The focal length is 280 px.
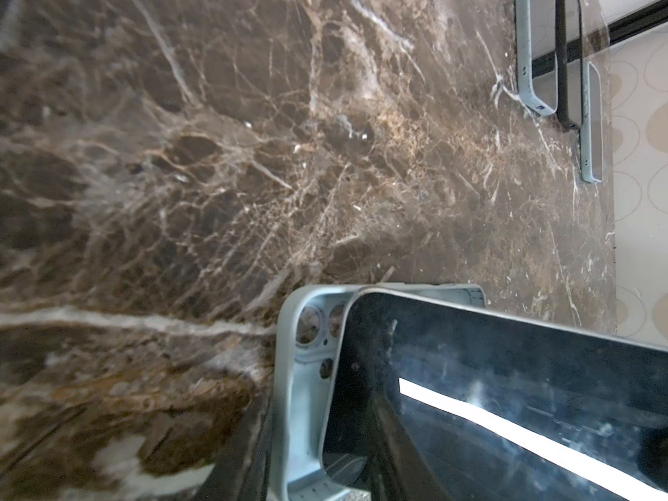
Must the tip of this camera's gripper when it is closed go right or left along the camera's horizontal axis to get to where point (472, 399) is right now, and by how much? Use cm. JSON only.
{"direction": "right", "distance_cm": 5.7}

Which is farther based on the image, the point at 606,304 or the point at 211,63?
the point at 606,304

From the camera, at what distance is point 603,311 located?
476mm

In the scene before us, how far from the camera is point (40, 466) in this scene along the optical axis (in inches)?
2.44

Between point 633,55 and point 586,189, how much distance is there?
42.7 cm

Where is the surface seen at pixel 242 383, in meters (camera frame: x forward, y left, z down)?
(0.094, 0.031, 0.042)

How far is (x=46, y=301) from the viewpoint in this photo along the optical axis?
63mm

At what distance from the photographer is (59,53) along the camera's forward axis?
0.215 ft

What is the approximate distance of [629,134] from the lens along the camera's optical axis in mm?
608

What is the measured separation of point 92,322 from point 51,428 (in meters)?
0.02

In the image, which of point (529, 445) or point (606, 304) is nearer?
point (529, 445)

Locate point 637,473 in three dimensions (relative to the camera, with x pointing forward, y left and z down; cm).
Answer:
(10.6, -10.8, 7.4)

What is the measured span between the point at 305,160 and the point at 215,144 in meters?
0.04

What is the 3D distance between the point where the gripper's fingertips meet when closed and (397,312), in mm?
44

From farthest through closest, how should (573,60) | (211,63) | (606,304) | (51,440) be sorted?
1. (606,304)
2. (573,60)
3. (211,63)
4. (51,440)

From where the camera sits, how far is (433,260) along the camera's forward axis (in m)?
0.17

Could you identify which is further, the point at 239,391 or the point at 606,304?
the point at 606,304

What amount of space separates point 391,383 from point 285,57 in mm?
122

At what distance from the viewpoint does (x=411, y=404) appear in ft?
0.35

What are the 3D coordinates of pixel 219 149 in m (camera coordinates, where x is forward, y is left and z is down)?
(0.090, 0.038, -0.031)

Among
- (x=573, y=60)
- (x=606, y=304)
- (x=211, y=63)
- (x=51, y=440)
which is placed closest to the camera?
(x=51, y=440)

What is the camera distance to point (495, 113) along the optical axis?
231 millimetres

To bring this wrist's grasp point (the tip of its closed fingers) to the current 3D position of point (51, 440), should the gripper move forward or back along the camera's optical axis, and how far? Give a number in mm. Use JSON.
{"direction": "back", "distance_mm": 31}

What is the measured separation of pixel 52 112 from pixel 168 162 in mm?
26

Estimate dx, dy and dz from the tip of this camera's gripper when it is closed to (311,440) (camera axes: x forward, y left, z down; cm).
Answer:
(1.0, 0.2, 1.5)

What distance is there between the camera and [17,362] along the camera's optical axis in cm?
6.0

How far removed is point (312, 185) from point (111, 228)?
68 mm
